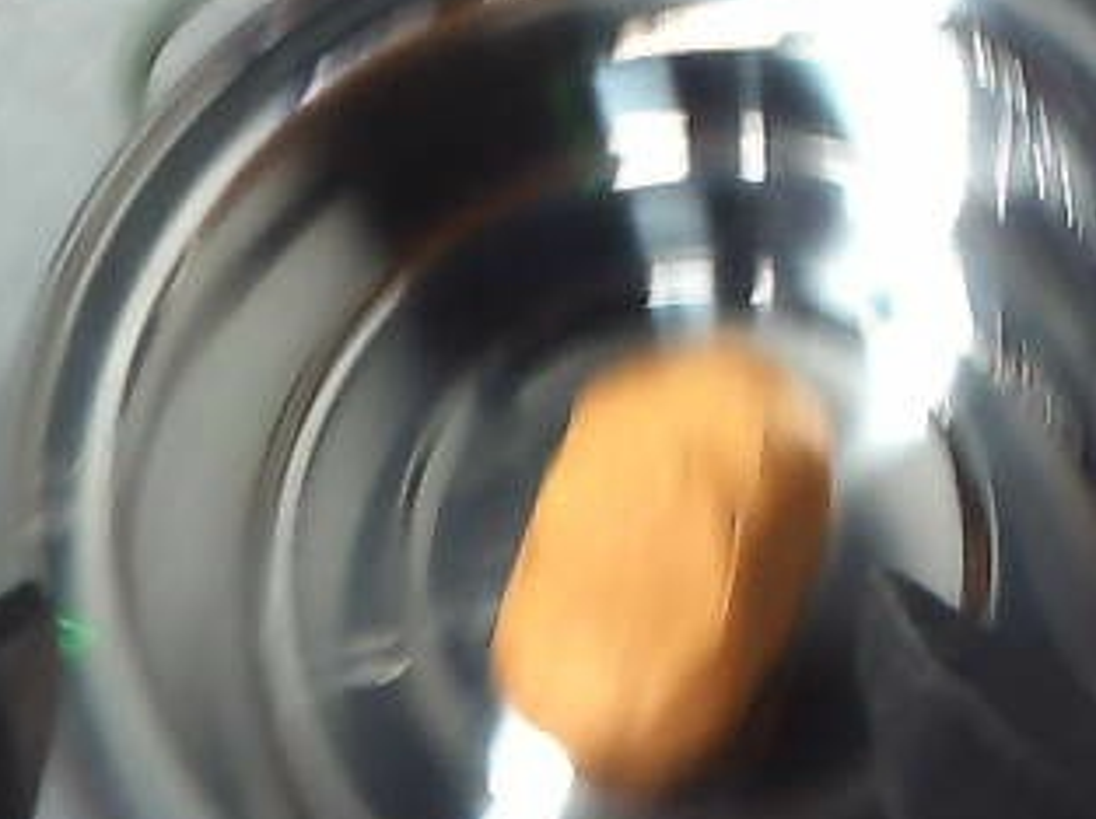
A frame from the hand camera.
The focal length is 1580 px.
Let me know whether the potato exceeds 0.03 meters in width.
yes
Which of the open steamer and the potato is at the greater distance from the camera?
open steamer
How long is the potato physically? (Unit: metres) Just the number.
0.091
